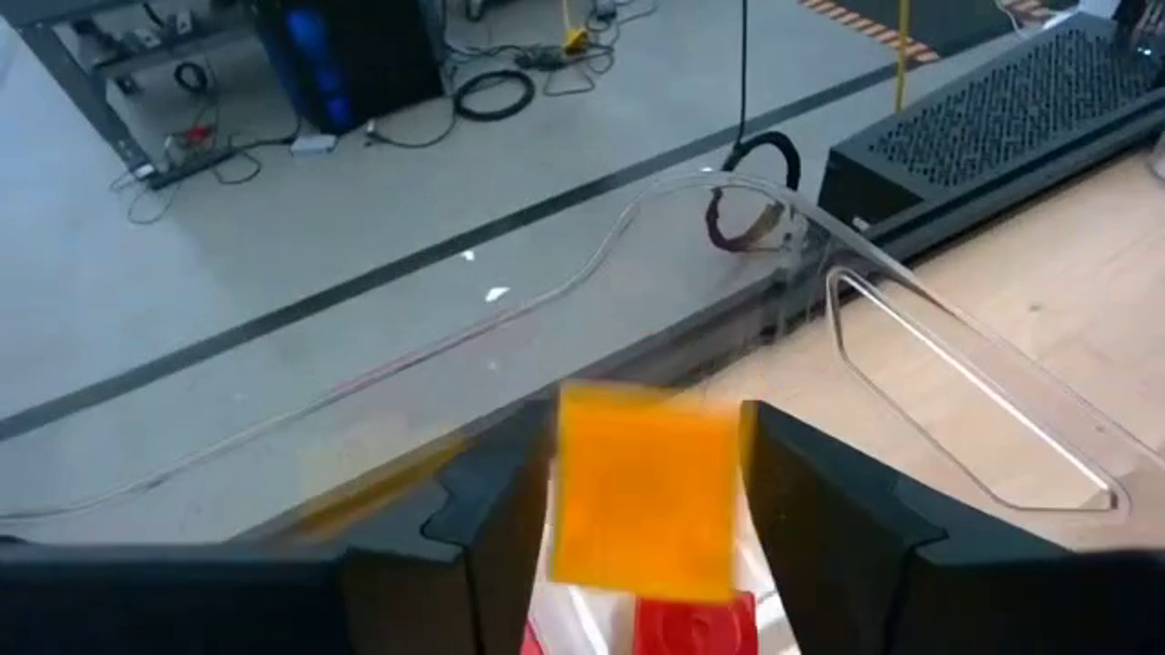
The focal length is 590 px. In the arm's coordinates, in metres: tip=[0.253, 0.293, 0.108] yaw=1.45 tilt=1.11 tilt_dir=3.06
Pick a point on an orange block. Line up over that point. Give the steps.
Orange block: pixel (648, 448)
Spot straight below the gripper: (641, 435)
Gap right in the picture ≈ 0.000 m
Gap up in the picture ≈ -0.008 m
Picture right, in the arm's axes = (cos(yaw), sin(yaw)) = (cos(1.45), sin(1.45)) = (0.121, 0.993)
Picture up, in the arm's axes = (-sin(yaw), cos(yaw)) = (-0.993, 0.121)
Move = gap right × picture right + gap up × picture up = 0.000 × (0.121, 0.993) + (-0.008) × (-0.993, 0.121) = (0.008, -0.001) m
Target = tip + move = (0.253, 0.293) + (0.008, -0.001) = (0.261, 0.292) m
Distance to move = √(0.008² + (-0.001)²) = 0.008 m
Lined up before the move (within 0.02 m)? 0.008 < 0.02, so yes
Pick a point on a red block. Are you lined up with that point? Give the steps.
Red block: pixel (681, 628)
Spot straight below the gripper: (641, 435)
Gap right in the picture ≈ 0.008 m
Gap up in the picture ≈ -0.017 m
Picture right, in the arm's axes = (cos(yaw), sin(yaw)) = (cos(1.45), sin(1.45)) = (0.121, 0.993)
Picture up, in the arm's axes = (-sin(yaw), cos(yaw)) = (-0.993, 0.121)
Move = gap right × picture right + gap up × picture up = 0.008 × (0.121, 0.993) + (-0.017) × (-0.993, 0.121) = (0.018, 0.006) m
Target = tip + move = (0.253, 0.293) + (0.018, 0.006) = (0.271, 0.299) m
Distance to move = √(0.018² + 0.006²) = 0.019 m
Lined up (within 0.02 m)? 0.019 < 0.02, so yes
